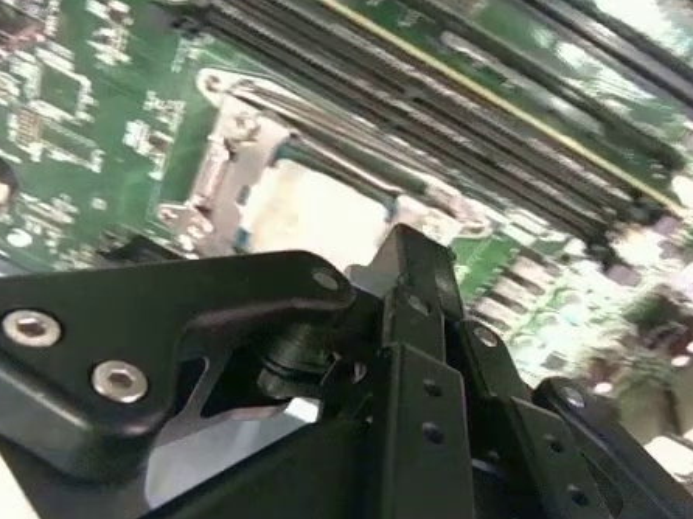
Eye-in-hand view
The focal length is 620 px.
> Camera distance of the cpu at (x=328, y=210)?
about 204 mm
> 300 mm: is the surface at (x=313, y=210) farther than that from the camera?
no
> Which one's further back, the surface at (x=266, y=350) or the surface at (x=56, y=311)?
the surface at (x=266, y=350)
